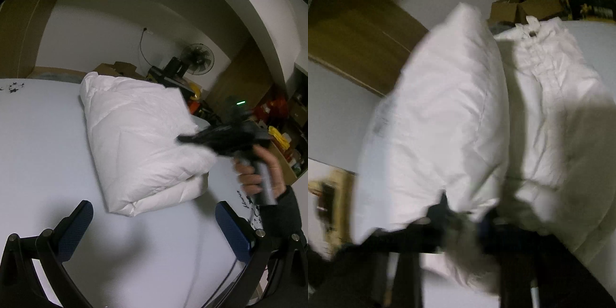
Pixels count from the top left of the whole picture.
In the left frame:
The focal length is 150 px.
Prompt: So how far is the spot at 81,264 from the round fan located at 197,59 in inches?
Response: 79.0 in

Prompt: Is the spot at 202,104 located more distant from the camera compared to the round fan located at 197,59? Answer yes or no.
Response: yes

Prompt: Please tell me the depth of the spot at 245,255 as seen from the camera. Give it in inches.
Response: 2.3 in

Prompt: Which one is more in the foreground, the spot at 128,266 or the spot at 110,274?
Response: the spot at 110,274

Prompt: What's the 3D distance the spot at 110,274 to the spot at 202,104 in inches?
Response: 93.1 in

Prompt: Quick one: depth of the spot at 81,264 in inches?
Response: 5.6 in

